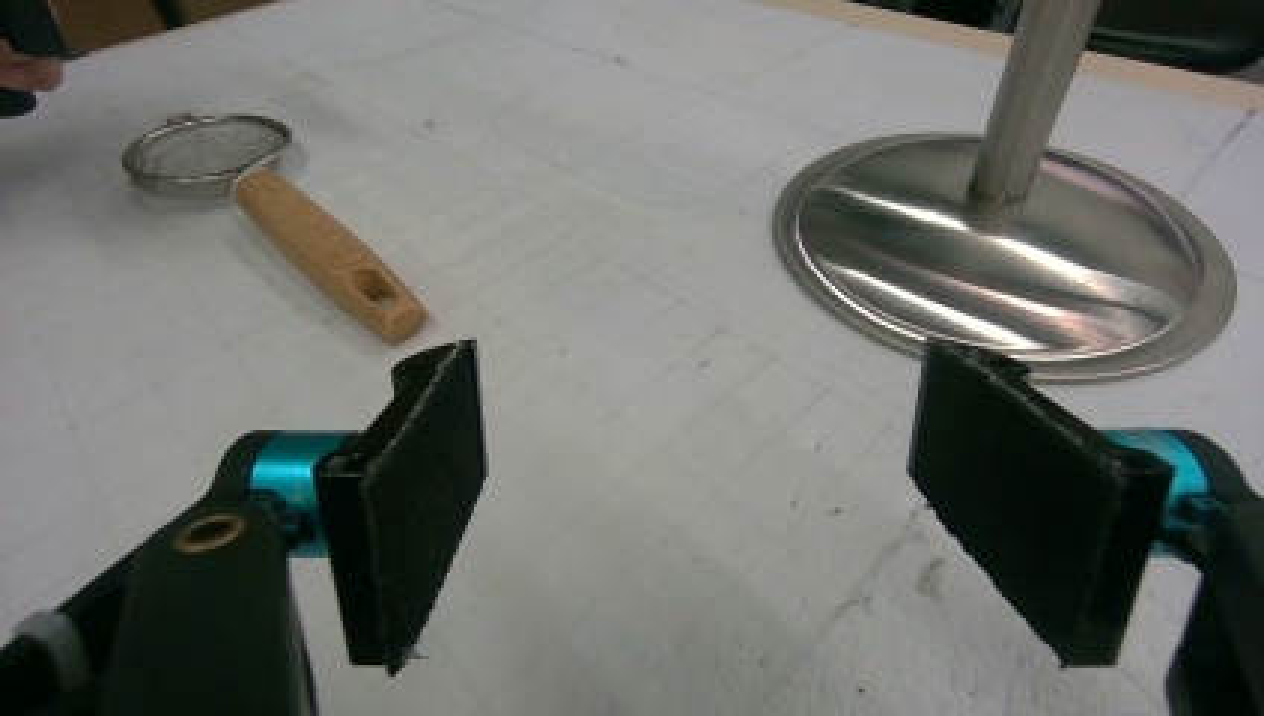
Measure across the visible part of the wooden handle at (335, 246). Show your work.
Real size ≈ 2.1 cm
Edge pixels: (310, 275), (350, 231)
Size in the image = √((350 - 310)² + (275 - 231)²) = 59 px
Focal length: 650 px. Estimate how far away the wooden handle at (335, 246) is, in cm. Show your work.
Depth = focal length × real size / size in the image = 650 × 2.1 / 59 = 23.1 cm
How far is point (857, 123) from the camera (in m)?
0.297
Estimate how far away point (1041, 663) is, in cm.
12.8
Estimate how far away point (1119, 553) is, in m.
0.064
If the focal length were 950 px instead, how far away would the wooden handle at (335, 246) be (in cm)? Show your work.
Depth = focal length × real size / size in the image = 950 × 2.1 / 59 = 33.8 cm
